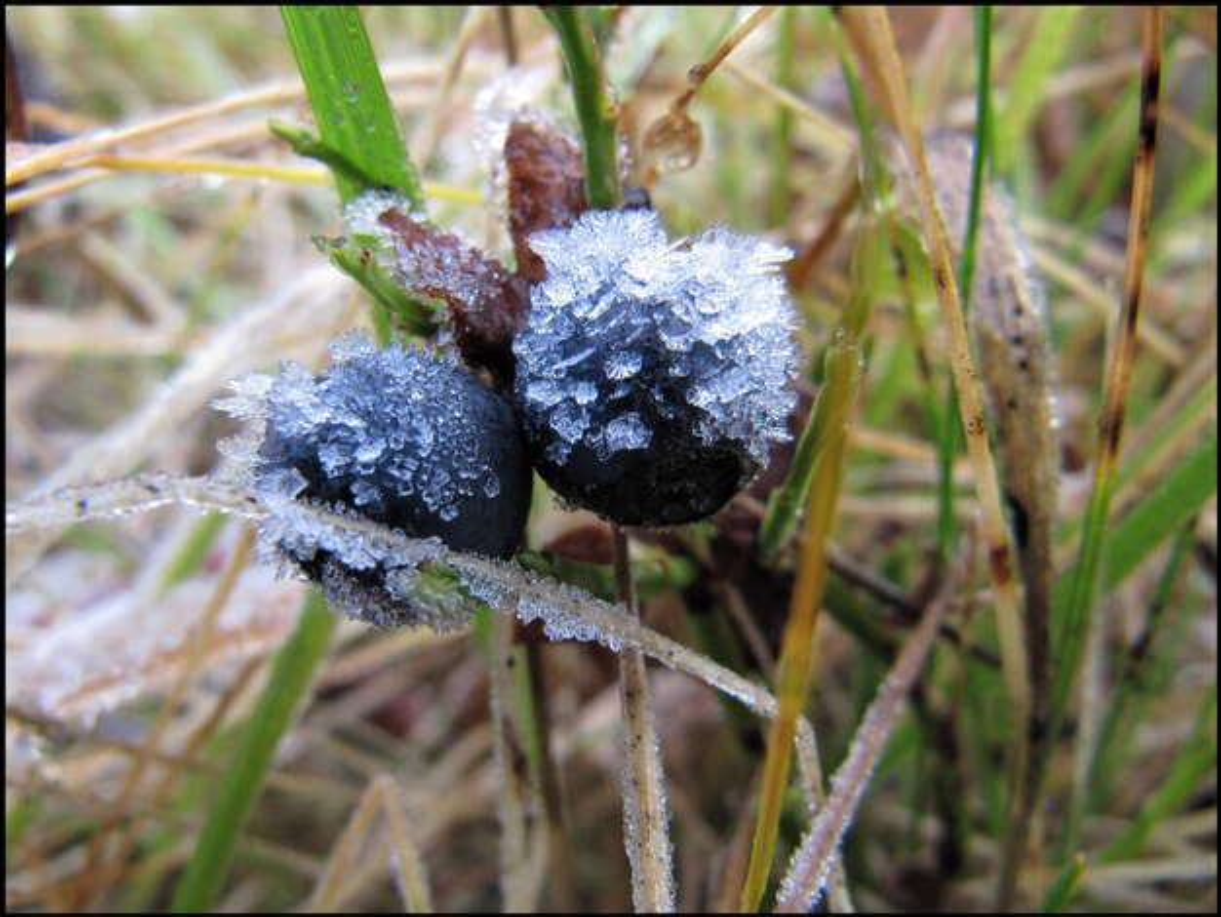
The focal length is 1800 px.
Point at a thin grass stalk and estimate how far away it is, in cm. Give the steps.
Position in the image: (968, 404)
Endpoints: (874, 6), (1007, 896)
Span in the image = √((1007 − 874)² + (896 − 6)²) = 900 px
Physical span ≈ 3.1 cm
Distance = focal length × physical span / span in the image = 1800 × 3.1 / 900 = 6.2 cm
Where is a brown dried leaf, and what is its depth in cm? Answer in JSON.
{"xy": [463, 289], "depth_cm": 5.4}
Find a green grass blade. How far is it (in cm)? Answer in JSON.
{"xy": [1151, 519], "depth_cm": 7.4}
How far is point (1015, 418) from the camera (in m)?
0.069
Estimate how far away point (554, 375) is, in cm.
4.9
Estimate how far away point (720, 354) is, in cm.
4.8
